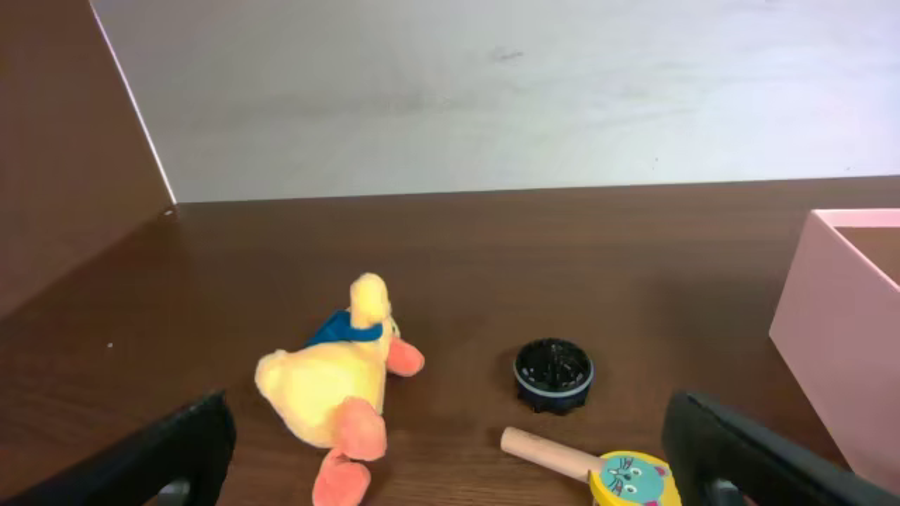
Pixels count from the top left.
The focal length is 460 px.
[request] The wooden handle at (523, 444): lateral and vertical shift needed to align the TCP?
[reply] Go 4.3 cm right and 14.7 cm down.
[request] the move, not forward, that aims the claw at the wooden-handled cat rattle at (626, 477)?
[reply] Adjust 9.2 cm right and 13.8 cm down.
[request] In which direction and by how much should the end effector translate sideways to align with the yellow plush duck at (319, 381)?
[reply] Should be 7.7 cm left.
